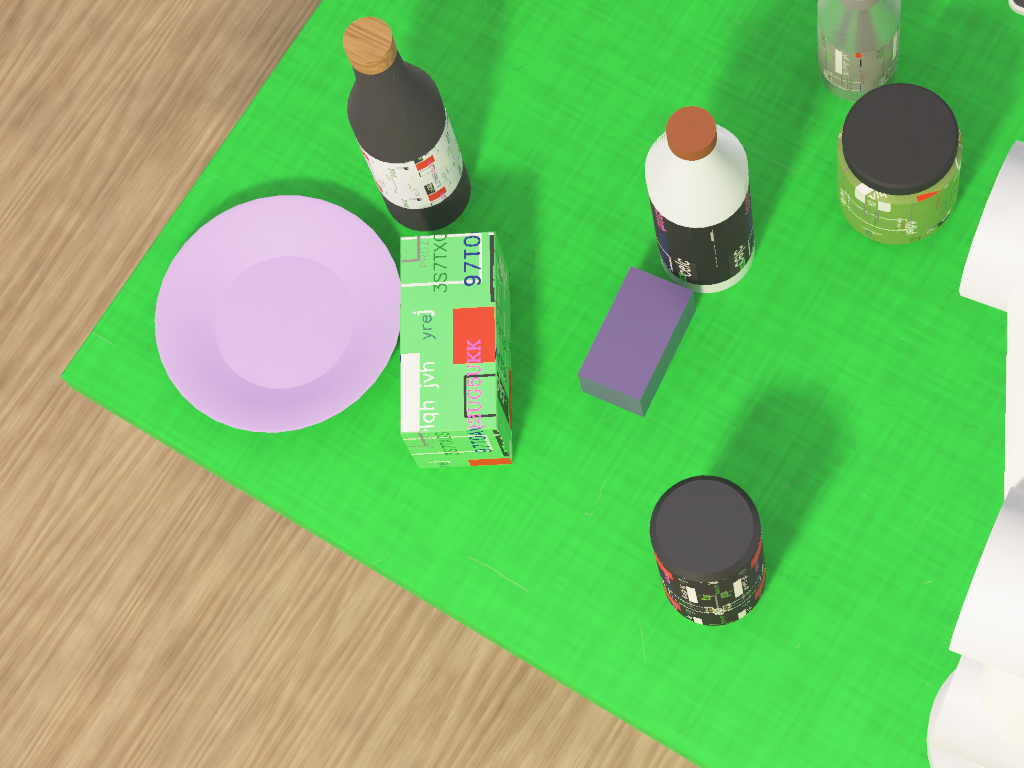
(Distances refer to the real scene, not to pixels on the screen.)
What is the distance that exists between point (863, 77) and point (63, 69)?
115.3 centimetres

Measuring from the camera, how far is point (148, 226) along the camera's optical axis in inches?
97.88

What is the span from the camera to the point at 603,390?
1610mm

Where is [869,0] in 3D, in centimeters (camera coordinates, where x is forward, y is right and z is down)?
(156.8, 22.6, -24.2)

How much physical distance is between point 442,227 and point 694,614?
1.073 ft

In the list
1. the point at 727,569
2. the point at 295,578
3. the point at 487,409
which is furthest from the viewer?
the point at 295,578

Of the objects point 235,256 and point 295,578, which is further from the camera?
point 295,578

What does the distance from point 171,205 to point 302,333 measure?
0.86 meters

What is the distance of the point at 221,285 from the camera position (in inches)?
66.41

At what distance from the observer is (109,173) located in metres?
2.51

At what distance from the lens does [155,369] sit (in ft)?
5.51

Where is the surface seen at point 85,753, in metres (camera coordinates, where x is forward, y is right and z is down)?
(2.320, -0.399, 0.346)

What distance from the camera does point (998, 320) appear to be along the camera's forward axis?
63.66 inches

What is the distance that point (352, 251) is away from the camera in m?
1.68

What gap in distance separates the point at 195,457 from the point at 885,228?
481 millimetres

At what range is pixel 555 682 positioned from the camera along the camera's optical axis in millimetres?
2286

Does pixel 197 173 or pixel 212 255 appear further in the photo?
pixel 197 173
